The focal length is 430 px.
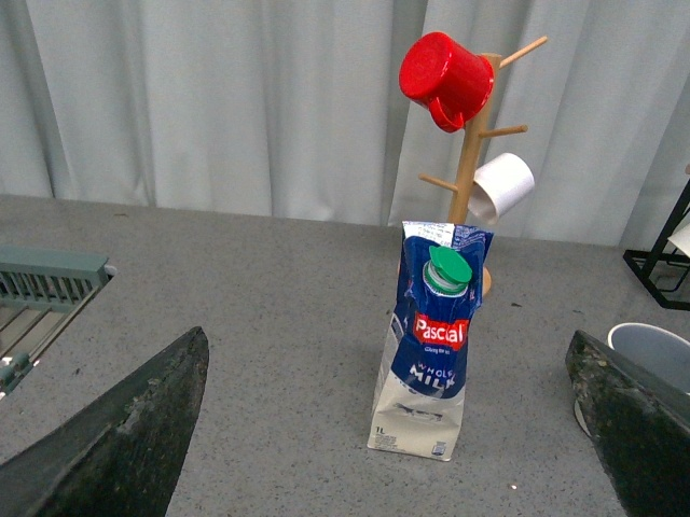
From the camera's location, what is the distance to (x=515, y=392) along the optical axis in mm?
445

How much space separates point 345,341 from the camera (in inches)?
19.38

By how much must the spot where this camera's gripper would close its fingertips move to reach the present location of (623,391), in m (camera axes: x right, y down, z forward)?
(0.043, 0.005, -0.021)

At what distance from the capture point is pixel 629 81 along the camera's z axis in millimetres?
574

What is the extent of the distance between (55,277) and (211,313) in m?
0.248

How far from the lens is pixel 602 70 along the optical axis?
0.571m

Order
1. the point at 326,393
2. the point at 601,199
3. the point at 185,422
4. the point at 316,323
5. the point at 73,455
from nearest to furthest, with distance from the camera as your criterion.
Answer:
the point at 73,455 → the point at 185,422 → the point at 326,393 → the point at 316,323 → the point at 601,199

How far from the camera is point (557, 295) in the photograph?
0.590 metres

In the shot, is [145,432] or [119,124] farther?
[119,124]

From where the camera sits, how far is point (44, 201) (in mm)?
732

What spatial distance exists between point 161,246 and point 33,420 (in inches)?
11.89

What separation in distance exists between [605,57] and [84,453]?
2.292 ft

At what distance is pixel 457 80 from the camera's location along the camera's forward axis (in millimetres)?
403

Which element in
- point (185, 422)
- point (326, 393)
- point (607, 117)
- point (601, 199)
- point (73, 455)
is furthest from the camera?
point (601, 199)

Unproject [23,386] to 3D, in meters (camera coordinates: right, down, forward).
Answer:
(-0.316, 0.119, 0.419)

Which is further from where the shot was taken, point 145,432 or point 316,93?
point 316,93

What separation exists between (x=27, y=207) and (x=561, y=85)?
0.847 m

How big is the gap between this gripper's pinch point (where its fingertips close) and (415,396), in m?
0.226

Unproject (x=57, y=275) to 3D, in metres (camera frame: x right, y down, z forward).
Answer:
(-0.389, 0.013, 0.579)

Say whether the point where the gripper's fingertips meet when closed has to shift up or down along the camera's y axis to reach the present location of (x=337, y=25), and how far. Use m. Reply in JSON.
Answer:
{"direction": "up", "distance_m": 0.335}

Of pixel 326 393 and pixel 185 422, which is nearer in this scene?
pixel 185 422

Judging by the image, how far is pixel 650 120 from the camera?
0.601 metres

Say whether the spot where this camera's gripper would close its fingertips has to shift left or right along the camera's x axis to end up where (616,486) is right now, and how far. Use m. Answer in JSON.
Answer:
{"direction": "right", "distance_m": 0.043}

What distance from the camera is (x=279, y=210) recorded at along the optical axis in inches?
28.93

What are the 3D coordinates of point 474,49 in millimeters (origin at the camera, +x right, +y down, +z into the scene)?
(175, -290, 574)

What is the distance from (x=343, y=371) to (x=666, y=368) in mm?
304

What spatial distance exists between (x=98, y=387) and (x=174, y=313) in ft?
0.389
